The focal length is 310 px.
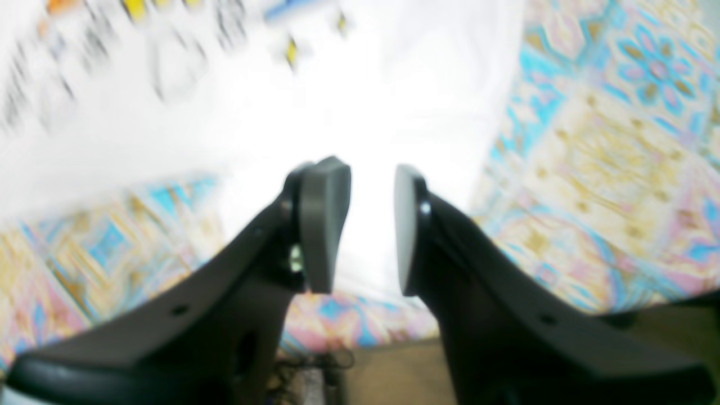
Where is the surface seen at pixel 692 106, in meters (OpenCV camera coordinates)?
(0.243, -0.071, 0.222)

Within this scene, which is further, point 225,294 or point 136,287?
point 136,287

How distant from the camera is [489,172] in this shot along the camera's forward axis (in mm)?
222

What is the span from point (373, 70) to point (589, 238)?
19.7cm

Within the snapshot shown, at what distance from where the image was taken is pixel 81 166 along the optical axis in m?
0.24

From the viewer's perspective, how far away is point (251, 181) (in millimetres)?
231

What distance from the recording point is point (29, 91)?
0.860 ft

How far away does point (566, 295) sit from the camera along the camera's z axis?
0.20 meters

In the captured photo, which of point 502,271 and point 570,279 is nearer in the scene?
point 502,271

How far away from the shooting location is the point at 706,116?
21.9cm

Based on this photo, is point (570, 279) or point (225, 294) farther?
point (570, 279)

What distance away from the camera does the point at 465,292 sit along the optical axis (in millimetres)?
70

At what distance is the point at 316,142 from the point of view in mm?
233

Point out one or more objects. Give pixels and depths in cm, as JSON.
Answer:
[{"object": "blurred white cloth", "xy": [366, 102], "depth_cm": 23.8}]

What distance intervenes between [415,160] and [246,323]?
0.595 feet

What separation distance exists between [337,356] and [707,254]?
0.25m

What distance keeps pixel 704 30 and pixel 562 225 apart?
0.20 m

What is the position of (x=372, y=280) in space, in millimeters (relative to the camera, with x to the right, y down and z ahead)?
(8, 53, 211)
